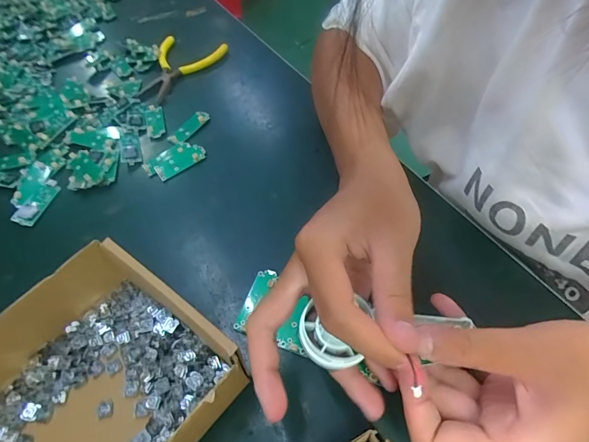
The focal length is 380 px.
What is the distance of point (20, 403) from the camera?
0.253 metres

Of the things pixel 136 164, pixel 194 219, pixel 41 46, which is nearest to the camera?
pixel 194 219

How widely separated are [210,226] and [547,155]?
257 mm

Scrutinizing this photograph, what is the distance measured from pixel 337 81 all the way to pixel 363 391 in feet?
0.926

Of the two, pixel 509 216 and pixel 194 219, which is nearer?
pixel 509 216

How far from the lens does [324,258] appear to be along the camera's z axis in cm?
18.4

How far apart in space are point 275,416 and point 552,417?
0.407 ft

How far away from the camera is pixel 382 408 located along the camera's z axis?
198 mm

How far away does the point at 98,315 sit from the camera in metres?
0.284

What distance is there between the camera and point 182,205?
0.351m

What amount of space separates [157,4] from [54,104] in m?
0.243

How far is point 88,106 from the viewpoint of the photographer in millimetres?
429

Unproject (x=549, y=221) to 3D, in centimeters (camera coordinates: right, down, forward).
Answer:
(16.0, 0.0, 23.6)

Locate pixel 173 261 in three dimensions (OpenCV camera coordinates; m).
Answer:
(-0.101, 0.034, 0.315)

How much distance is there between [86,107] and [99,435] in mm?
342

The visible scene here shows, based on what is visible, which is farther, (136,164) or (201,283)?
(136,164)

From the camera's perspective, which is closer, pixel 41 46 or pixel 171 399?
pixel 171 399

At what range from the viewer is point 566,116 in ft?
0.666

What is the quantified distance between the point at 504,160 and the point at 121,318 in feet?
0.950

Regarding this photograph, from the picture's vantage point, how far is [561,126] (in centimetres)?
20.7

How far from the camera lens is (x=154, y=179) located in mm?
369

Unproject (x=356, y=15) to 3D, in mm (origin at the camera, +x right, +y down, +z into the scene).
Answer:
(53, -175, 322)

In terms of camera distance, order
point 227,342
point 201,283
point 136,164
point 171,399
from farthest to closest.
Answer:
point 136,164 → point 201,283 → point 171,399 → point 227,342
